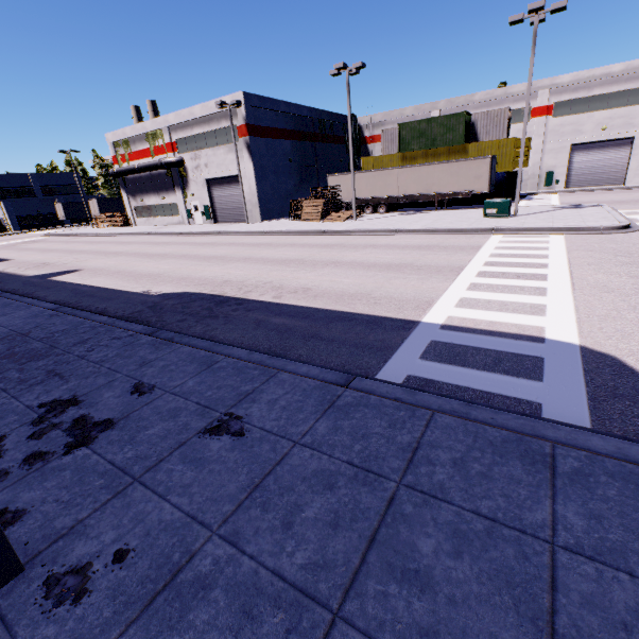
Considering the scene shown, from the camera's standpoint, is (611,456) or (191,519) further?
(611,456)

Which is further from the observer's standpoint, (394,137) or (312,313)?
(394,137)

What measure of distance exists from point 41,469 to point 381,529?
12.8 ft

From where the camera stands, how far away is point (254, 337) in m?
7.68

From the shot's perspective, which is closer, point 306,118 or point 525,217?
point 525,217

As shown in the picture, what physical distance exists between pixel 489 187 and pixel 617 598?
30612mm

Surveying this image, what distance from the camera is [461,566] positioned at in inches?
103

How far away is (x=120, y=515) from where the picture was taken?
10.9ft

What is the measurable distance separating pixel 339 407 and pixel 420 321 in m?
3.86

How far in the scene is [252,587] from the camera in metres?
2.62

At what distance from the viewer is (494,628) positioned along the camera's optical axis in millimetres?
2262

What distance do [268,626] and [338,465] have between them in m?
1.49

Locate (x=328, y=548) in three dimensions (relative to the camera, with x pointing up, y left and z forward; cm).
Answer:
(-188, -7, 285)

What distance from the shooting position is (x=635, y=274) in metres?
9.31

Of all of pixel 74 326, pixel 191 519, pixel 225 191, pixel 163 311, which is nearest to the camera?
pixel 191 519

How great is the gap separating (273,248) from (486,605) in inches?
700

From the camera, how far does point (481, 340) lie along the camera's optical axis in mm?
6555

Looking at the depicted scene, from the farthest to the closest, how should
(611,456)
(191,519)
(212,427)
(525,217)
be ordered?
(525,217), (212,427), (611,456), (191,519)

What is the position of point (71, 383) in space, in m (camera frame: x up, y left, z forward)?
(-1.10, 4.26, 5.86)

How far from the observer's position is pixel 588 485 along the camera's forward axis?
316 centimetres

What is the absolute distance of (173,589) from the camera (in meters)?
2.66

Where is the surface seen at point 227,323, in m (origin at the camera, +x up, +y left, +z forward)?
(-0.09, 2.34, 8.64)

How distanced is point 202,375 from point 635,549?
17.8 feet
